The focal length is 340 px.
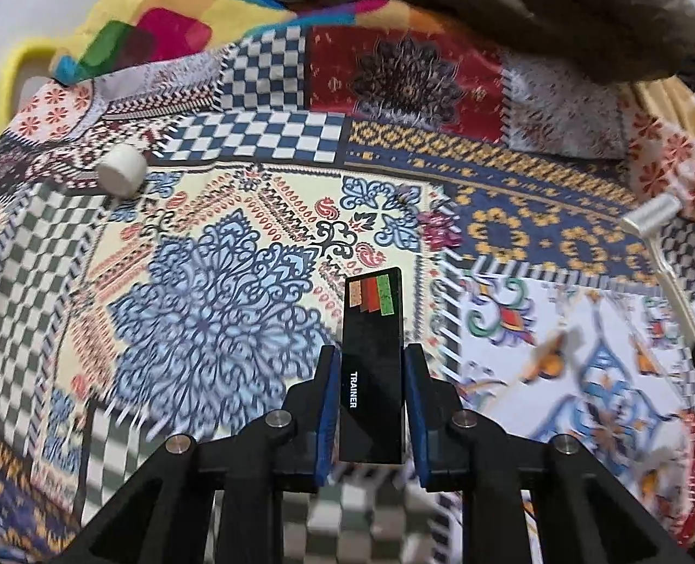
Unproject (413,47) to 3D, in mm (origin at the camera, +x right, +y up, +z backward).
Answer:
(58, 224, -258)

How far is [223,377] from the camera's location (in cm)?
14.9

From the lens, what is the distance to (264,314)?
0.165 meters

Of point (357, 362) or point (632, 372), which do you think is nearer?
point (357, 362)

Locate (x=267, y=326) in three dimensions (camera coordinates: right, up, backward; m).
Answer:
(-0.040, -0.022, -0.162)

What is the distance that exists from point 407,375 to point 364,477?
2.61 inches

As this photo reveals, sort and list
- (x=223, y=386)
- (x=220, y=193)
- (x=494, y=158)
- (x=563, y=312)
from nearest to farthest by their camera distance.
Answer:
(x=223, y=386) → (x=563, y=312) → (x=220, y=193) → (x=494, y=158)

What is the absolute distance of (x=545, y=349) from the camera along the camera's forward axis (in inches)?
6.32

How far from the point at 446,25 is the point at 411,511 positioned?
15.04 inches

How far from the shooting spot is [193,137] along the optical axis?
0.228m

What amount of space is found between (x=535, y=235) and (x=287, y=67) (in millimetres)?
270

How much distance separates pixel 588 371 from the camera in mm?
154

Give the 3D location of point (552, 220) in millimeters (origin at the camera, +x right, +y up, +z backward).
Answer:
(145, 43, -203)

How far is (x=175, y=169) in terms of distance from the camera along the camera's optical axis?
21.3 cm

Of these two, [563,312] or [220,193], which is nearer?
[563,312]

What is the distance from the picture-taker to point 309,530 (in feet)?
0.390

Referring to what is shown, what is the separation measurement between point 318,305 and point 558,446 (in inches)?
5.05

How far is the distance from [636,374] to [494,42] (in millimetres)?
323

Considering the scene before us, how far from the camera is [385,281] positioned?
12.5 cm

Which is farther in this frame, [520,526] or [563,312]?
[563,312]

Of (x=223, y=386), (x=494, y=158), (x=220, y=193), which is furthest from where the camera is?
(x=494, y=158)

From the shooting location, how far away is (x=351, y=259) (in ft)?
0.594

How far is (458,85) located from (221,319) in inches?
11.58
